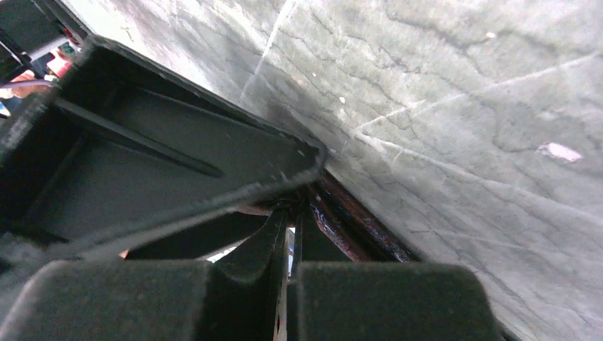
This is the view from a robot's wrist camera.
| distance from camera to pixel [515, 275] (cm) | 8.0 |
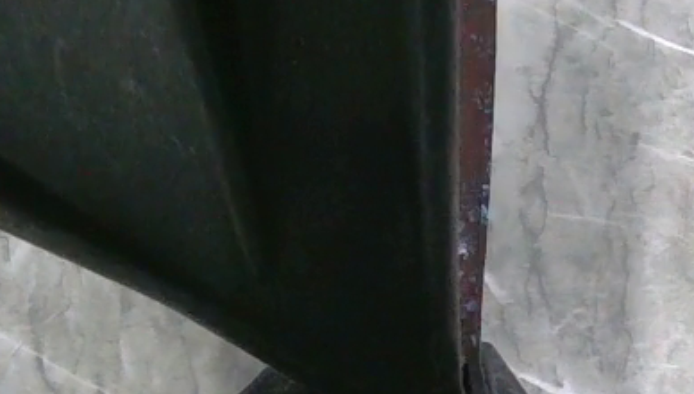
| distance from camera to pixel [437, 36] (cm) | 6.8 |
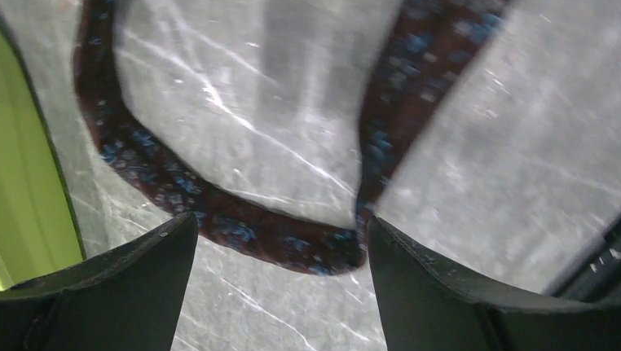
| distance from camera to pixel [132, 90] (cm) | 20.5 |
